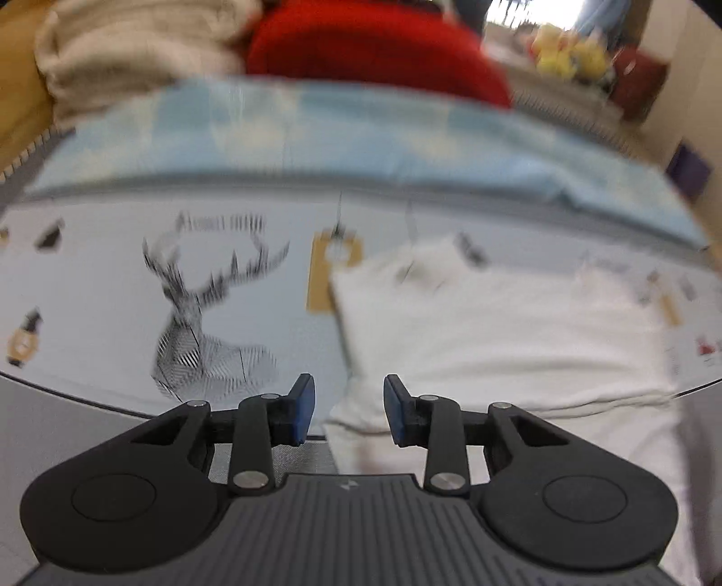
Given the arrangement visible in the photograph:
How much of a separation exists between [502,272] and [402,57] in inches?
17.02

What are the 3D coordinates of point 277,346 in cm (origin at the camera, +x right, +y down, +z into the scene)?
(-7.4, 4.1, 32.7)

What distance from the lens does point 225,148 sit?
47.6cm

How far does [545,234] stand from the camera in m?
0.50

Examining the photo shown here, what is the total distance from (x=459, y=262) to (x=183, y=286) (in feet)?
1.12

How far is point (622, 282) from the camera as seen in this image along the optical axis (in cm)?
46.1

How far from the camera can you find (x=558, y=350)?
1.193 feet

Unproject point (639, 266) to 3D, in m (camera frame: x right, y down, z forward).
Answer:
(0.584, -0.078, 0.503)

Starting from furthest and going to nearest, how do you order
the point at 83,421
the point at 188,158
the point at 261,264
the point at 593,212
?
the point at 593,212 > the point at 188,158 > the point at 261,264 > the point at 83,421

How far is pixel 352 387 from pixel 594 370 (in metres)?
0.32

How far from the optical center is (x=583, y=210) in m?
0.56

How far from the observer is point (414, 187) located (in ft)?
1.66

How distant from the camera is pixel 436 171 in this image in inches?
20.36

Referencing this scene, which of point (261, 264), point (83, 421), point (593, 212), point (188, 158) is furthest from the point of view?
point (593, 212)

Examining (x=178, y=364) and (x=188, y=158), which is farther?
(x=188, y=158)

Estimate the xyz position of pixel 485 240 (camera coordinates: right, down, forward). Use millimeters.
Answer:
(193, -94, 462)

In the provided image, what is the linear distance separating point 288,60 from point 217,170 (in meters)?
0.27

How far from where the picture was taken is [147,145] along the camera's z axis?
1.546ft

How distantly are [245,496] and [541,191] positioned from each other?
656 millimetres

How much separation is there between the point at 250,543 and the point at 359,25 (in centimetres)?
67.1

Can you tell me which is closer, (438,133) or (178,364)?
(178,364)

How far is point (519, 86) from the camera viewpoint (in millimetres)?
944

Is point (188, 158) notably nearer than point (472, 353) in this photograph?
No
